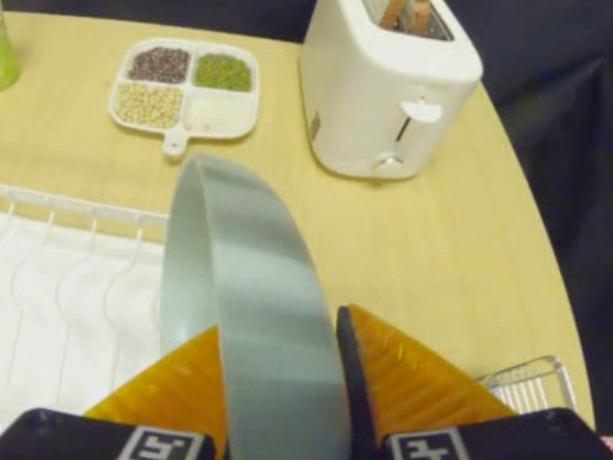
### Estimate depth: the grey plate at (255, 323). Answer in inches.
It's roughly 4.0 inches from the lens.

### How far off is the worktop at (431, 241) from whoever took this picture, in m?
Looks like 0.440 meters.

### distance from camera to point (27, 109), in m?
0.407 meters.

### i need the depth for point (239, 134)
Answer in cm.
Depth: 45.1 centimeters.

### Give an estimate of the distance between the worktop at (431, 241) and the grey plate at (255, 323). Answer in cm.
Estimated: 36.5 centimeters.

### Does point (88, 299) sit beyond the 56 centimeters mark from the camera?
Nope

